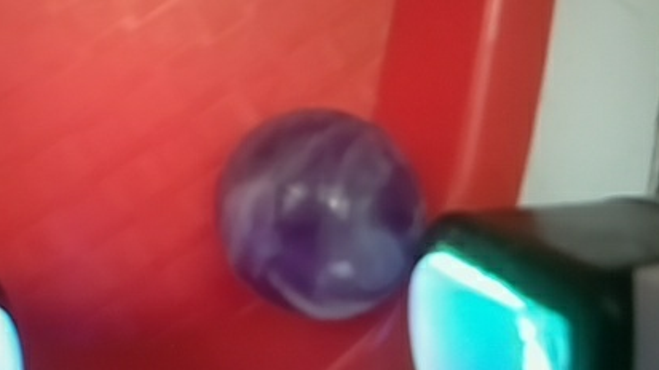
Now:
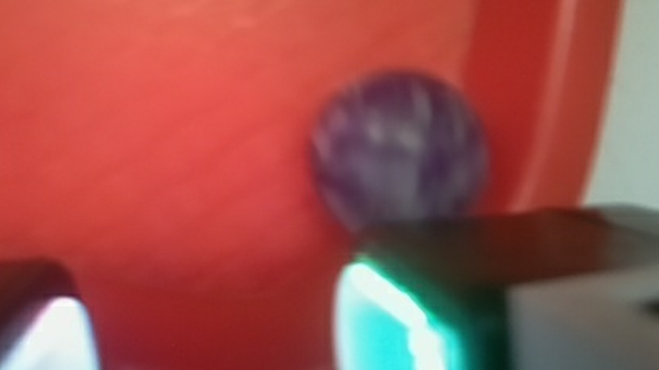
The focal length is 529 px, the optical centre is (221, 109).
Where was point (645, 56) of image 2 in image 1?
[574, 70]
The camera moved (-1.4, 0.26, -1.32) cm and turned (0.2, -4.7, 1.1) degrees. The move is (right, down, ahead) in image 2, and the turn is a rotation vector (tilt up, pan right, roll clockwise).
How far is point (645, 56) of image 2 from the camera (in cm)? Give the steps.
In image 1: (574, 70)
Lens distortion: too large to triangulate
Depth ≈ 10.4 cm
